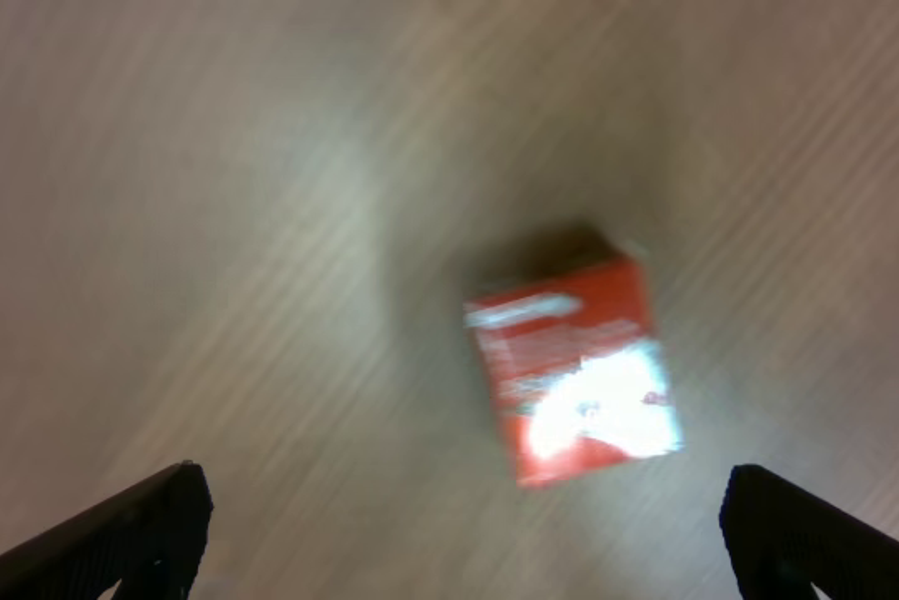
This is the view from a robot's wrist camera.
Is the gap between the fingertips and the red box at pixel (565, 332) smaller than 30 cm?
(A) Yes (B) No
(A) Yes
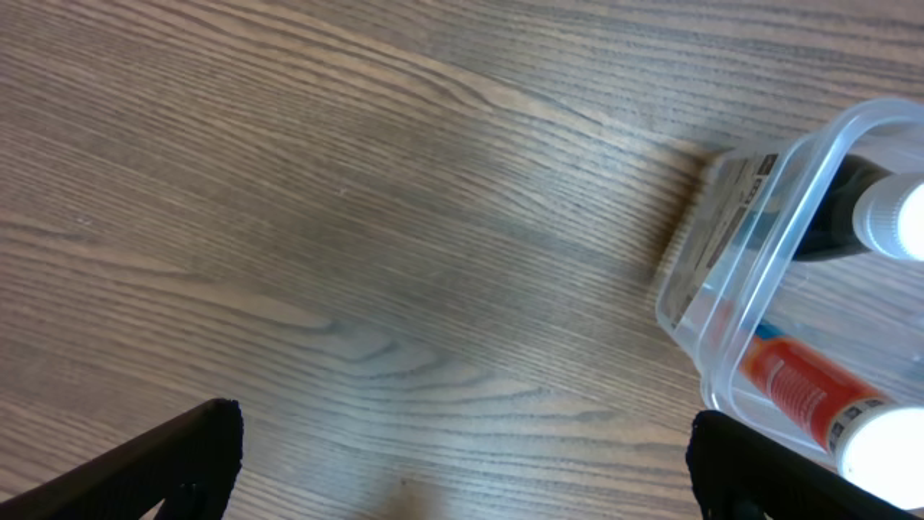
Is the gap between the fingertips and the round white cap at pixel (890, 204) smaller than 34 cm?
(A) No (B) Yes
(B) Yes
